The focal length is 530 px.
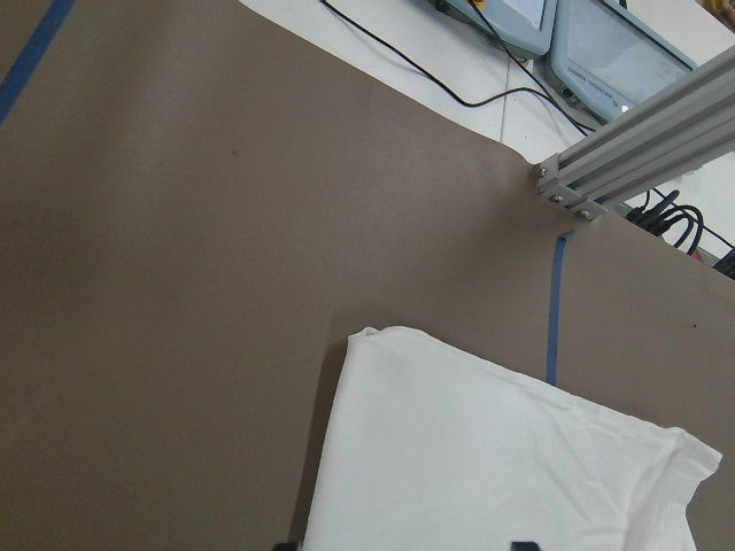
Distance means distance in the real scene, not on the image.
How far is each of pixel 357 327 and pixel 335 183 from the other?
102 mm

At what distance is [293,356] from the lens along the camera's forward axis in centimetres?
31.7

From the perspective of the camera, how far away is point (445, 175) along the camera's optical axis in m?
0.419

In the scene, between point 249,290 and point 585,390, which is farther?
point 585,390

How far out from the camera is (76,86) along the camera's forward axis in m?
0.303

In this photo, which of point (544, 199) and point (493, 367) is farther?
point (544, 199)

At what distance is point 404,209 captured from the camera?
39.0 cm

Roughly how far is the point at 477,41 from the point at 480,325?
424mm

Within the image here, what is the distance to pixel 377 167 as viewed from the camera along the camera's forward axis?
1.278 ft

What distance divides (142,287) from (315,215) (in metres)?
0.118

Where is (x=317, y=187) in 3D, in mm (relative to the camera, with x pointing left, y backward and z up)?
(34, -360, 61)

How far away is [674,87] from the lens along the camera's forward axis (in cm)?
36.0

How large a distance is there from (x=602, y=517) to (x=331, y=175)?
317 mm

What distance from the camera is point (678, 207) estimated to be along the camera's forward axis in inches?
24.22

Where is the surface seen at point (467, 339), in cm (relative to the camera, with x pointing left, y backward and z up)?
(-7.2, -38.3, -4.3)

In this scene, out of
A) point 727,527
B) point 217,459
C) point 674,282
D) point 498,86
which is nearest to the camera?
point 217,459

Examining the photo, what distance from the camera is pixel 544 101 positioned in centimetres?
68.9

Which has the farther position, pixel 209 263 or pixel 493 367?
pixel 493 367

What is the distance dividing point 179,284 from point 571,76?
1.927 ft

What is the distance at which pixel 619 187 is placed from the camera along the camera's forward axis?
1.411ft

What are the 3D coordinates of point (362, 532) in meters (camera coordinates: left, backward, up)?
(0.003, -0.304, -0.145)

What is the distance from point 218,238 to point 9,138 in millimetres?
117

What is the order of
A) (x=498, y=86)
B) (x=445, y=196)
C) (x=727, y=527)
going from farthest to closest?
(x=498, y=86) → (x=727, y=527) → (x=445, y=196)
